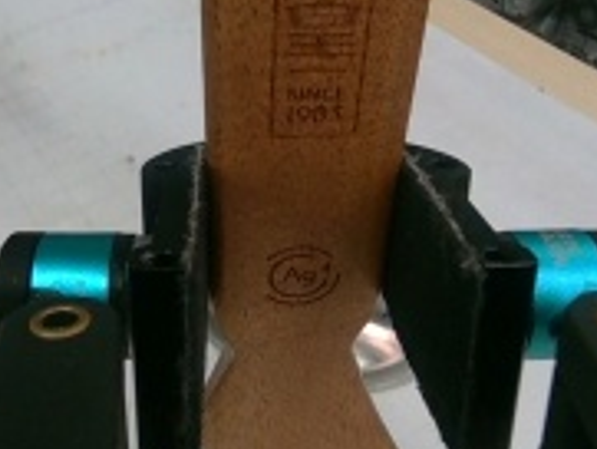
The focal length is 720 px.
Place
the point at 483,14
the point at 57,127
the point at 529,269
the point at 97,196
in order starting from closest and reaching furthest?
1. the point at 529,269
2. the point at 97,196
3. the point at 57,127
4. the point at 483,14

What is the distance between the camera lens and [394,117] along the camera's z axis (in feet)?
0.29

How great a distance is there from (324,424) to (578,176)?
34.4cm

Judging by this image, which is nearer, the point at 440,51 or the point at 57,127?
the point at 57,127

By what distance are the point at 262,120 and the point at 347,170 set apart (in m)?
0.01

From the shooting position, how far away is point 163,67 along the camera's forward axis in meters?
0.47

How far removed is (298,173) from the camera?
0.291 feet

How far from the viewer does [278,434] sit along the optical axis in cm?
10.5

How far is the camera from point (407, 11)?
8.1 centimetres

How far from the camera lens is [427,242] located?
85mm

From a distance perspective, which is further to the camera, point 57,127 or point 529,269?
point 57,127

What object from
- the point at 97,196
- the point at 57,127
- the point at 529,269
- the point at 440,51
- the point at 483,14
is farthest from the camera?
the point at 483,14

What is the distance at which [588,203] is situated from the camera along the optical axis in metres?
0.40

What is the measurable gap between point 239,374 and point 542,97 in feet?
1.33

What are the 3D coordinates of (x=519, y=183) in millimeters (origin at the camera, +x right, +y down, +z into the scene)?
(119, -23, 405)

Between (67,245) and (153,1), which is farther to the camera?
(153,1)

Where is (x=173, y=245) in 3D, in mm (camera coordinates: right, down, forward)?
(-13, 2, 73)

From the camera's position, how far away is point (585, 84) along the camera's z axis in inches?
18.63

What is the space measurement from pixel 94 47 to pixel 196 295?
1.476 feet

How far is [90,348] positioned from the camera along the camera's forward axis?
6.2cm

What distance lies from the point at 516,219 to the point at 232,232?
318 millimetres

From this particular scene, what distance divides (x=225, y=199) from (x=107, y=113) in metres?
0.37

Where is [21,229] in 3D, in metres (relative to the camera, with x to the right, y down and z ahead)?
(-0.146, 0.003, 0.366)
